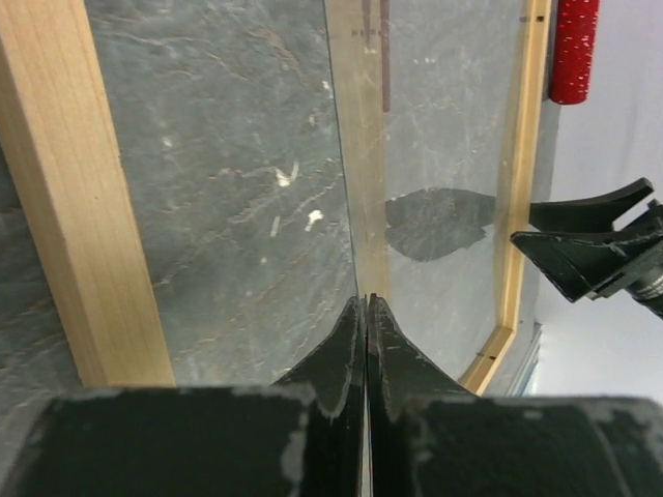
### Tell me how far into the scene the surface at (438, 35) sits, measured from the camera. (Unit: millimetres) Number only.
243

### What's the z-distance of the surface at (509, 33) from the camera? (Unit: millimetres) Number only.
337

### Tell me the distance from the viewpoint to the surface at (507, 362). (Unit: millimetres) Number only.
547

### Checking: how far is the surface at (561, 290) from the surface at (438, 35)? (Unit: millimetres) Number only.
267

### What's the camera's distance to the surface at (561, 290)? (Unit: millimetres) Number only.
395

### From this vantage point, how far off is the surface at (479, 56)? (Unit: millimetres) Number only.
295

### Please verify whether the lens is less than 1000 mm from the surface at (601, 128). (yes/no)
Yes

